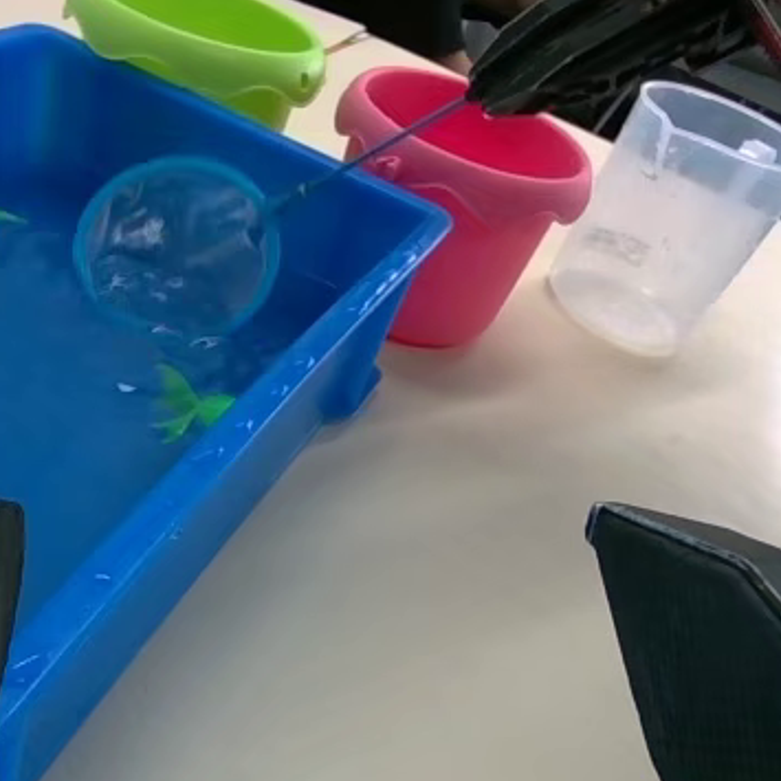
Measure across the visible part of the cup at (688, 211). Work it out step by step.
Real size ≈ 13.2 cm
Endpoints: (621, 346), (741, 106)
Apparent size = sqrt((741 - 621)^2 + (346 - 106)^2) = 268 px
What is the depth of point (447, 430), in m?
0.337
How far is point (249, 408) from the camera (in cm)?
21.3
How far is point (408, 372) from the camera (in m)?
0.357
